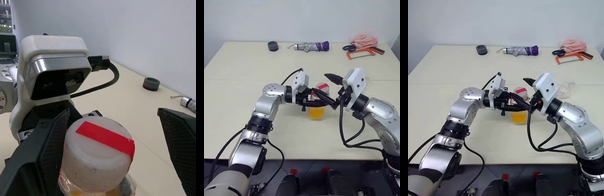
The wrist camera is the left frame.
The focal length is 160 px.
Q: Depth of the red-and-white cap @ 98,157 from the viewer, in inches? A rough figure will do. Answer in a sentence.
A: Seen from the camera, the red-and-white cap @ 98,157 lies at a depth of 3 inches.
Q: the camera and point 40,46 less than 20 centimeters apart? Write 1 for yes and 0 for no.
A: 1
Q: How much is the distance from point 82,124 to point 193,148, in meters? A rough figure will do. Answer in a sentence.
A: The Euclidean distance from point 82,124 to point 193,148 measures 0.06 meters.
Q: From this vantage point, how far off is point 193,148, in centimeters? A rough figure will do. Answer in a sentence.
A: Point 193,148 has a depth from the camera of 7 centimeters.
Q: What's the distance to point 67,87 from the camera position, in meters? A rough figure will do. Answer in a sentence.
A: Point 67,87 sits 0.15 meters from the camera.
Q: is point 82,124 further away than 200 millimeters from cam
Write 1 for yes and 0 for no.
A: 0
